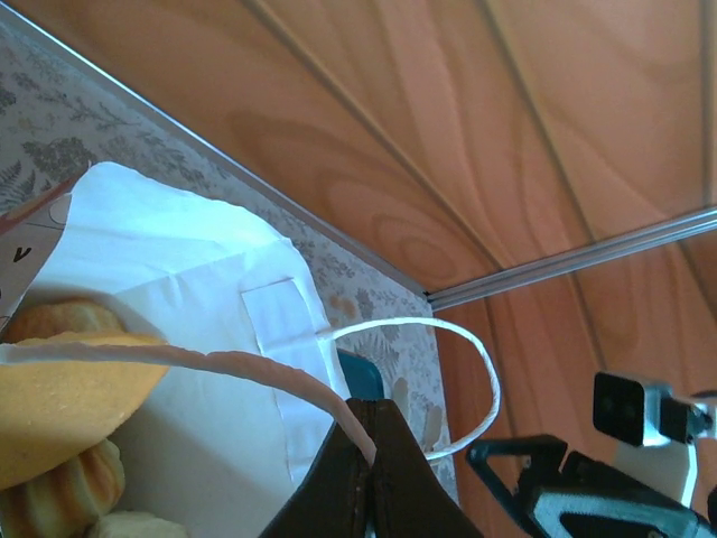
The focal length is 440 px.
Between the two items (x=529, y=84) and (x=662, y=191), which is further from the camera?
(x=662, y=191)

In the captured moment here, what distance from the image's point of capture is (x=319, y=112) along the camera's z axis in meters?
0.606

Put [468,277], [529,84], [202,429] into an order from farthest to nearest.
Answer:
[468,277] → [529,84] → [202,429]

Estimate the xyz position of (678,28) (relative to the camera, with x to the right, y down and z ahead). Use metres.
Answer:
(0.383, -0.287, 0.520)

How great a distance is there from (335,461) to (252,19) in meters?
0.528

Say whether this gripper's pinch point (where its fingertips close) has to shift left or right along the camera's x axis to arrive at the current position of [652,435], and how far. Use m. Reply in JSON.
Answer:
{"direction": "right", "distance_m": 0.176}

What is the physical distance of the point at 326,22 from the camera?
49.1 centimetres

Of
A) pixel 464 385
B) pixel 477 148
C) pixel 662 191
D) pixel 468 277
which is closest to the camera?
pixel 477 148

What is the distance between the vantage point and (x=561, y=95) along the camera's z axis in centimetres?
60.0

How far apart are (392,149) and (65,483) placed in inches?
22.61

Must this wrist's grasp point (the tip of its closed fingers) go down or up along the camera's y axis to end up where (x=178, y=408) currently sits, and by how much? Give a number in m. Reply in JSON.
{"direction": "down", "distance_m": 0.060}

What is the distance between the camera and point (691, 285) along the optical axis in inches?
32.68

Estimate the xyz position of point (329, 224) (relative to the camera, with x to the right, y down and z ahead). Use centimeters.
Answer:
(-5.5, -8.2, 82.7)

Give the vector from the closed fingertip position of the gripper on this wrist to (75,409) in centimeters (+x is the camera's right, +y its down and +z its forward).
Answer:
(-15.2, 4.2, 13.4)

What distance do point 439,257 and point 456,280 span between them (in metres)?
0.131

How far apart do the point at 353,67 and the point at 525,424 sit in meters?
0.767

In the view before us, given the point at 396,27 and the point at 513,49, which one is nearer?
the point at 396,27

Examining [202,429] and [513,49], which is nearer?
[202,429]

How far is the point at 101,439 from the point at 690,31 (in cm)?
72.6

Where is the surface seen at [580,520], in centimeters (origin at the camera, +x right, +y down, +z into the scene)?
(11.8, 13.4, 23.0)

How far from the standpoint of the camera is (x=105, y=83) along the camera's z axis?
49.7 centimetres

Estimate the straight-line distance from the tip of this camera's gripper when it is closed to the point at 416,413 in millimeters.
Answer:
802

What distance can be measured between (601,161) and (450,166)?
0.251 m

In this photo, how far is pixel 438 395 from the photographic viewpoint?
0.954 meters

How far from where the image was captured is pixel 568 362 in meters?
0.906

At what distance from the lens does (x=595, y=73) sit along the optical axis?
22.43 inches

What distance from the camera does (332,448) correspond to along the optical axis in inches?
2.74
